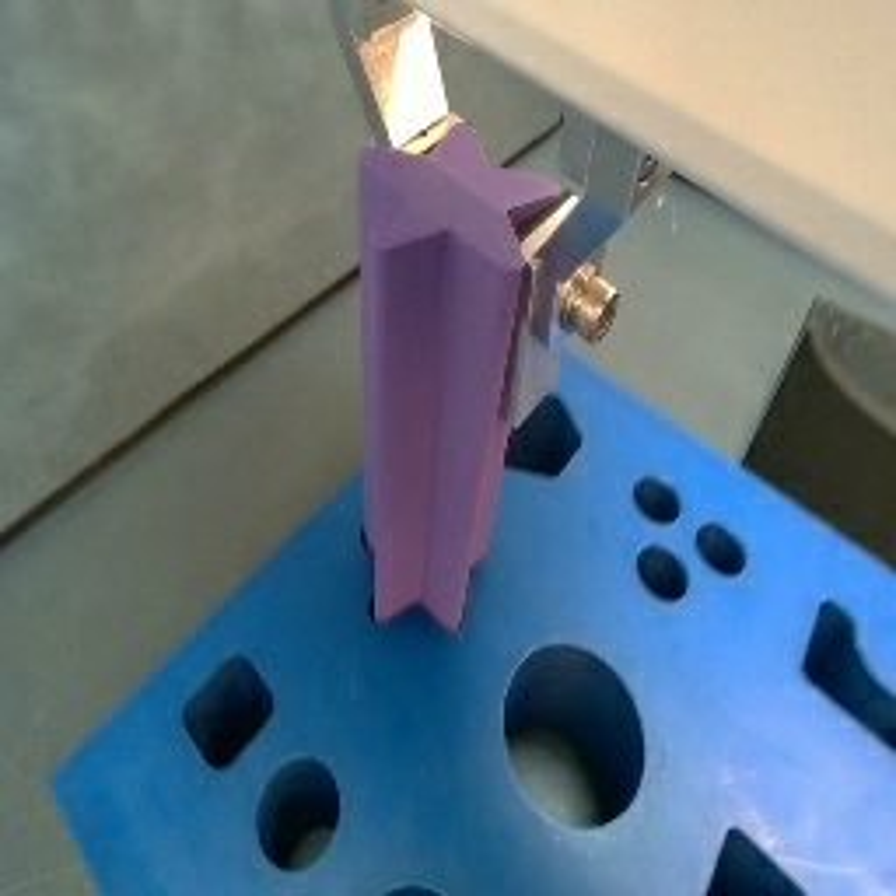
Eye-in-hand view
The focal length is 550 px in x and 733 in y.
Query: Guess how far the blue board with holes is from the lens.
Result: From the lens, the blue board with holes is about 6.9 in away.
